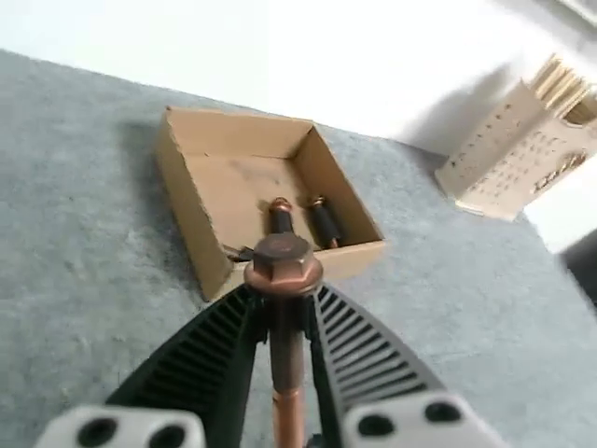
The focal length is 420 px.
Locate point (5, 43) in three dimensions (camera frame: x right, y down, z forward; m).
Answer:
(-0.259, -0.159, 0.368)

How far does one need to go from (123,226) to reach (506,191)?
0.511m

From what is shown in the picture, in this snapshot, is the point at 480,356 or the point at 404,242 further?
the point at 404,242

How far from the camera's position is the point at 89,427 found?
0.073 metres

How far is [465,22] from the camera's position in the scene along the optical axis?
497 millimetres

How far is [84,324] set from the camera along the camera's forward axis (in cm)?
25.2

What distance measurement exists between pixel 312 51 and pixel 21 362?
1.290ft

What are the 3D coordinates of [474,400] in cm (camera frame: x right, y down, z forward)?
(15.4, 15.5, 37.1)

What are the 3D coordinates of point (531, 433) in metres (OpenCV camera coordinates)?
(0.210, 0.189, 0.380)

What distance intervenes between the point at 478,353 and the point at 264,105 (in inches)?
13.99

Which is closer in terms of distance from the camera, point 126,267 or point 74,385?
point 74,385

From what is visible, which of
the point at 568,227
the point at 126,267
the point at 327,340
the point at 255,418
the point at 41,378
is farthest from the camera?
the point at 568,227

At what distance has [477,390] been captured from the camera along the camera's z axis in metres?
0.381

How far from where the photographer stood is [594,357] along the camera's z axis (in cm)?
51.8

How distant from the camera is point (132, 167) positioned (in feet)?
1.151

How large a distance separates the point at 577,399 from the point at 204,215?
439 millimetres

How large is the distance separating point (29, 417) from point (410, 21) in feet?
1.616

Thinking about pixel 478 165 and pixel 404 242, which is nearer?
pixel 404 242

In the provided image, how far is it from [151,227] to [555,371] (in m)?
0.444

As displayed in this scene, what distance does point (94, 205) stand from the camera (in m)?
0.309

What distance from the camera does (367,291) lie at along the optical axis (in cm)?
39.3

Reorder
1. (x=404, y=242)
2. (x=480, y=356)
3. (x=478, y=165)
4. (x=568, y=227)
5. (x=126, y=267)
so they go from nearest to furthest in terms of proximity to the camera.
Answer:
(x=126, y=267) < (x=480, y=356) < (x=404, y=242) < (x=478, y=165) < (x=568, y=227)

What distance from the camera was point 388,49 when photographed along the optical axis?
0.492m
